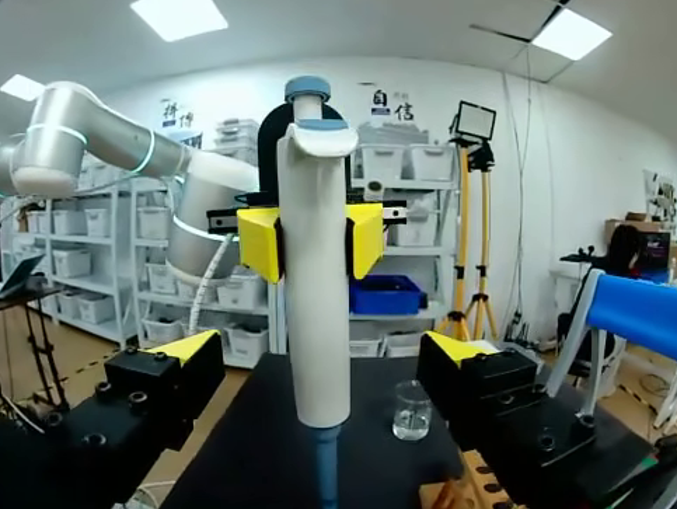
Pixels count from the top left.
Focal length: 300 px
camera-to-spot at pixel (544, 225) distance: 7.5 feet
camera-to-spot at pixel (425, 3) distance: 4.7 feet
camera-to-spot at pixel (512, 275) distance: 7.6 feet
